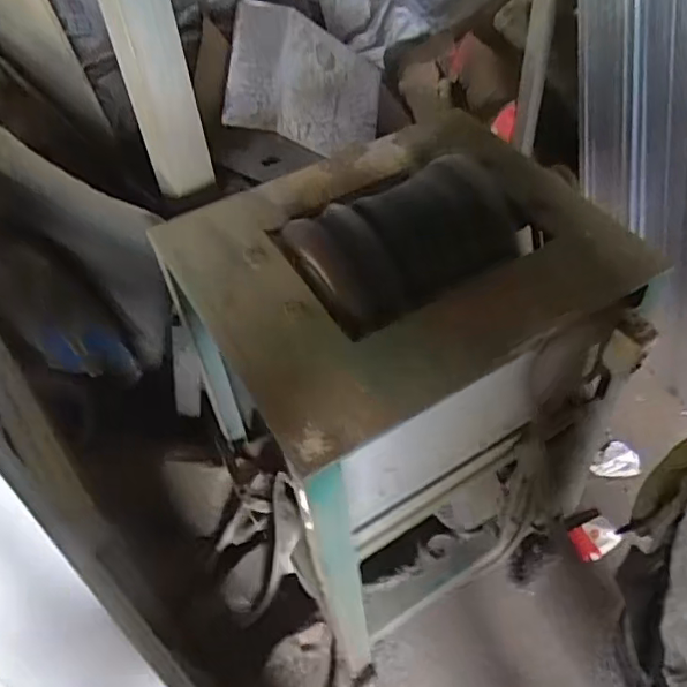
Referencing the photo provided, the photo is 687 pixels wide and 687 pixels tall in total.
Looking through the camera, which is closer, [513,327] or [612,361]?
[513,327]

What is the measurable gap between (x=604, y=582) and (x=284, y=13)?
1503mm

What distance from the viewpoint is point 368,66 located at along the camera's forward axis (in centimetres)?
191.1

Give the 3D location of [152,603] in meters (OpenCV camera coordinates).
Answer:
(-0.312, 0.426, 1.135)

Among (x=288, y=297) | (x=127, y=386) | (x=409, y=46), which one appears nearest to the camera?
(x=288, y=297)

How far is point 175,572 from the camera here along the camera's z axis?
3.876 feet

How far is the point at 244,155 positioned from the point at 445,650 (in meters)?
1.293

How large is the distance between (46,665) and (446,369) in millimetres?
485

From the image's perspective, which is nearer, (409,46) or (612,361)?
(612,361)

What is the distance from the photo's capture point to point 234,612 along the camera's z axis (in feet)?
3.998

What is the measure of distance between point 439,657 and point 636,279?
0.861 metres

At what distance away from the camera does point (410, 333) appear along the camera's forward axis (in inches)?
32.52

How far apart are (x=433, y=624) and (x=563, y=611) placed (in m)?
0.254

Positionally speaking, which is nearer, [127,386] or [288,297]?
[288,297]

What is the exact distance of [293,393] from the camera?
779mm

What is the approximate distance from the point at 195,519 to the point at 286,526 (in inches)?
6.81

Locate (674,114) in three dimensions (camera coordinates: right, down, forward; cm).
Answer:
(76.6, -52.9, 146.6)

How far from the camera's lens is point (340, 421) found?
76.1cm

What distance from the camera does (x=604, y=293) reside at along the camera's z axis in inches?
33.52

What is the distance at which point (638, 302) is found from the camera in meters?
0.871

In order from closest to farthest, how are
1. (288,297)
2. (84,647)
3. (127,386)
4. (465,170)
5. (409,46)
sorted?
(84,647)
(288,297)
(465,170)
(127,386)
(409,46)

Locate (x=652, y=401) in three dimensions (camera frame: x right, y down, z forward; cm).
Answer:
(71.5, 13.4, 150.6)

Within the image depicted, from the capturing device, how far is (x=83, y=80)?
200.7 centimetres
